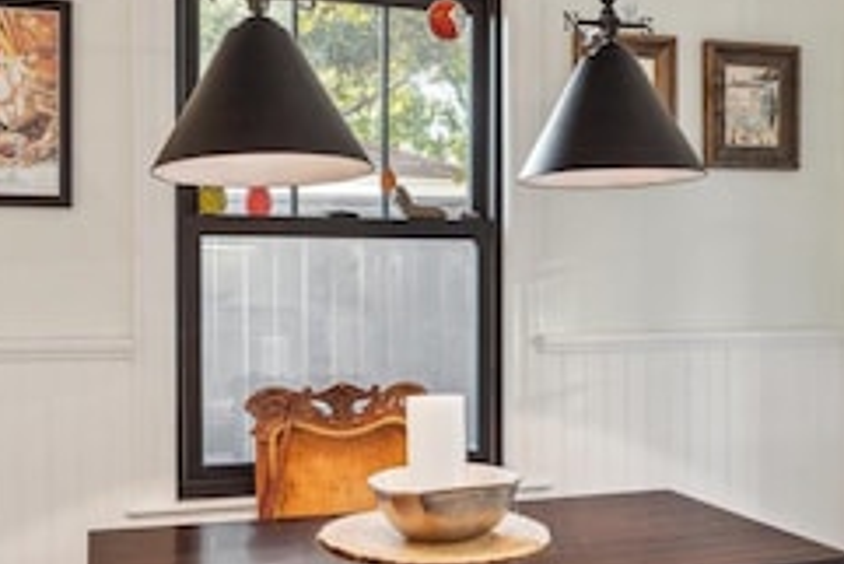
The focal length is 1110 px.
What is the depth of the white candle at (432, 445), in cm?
190.1
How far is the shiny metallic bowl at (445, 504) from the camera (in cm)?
187.2
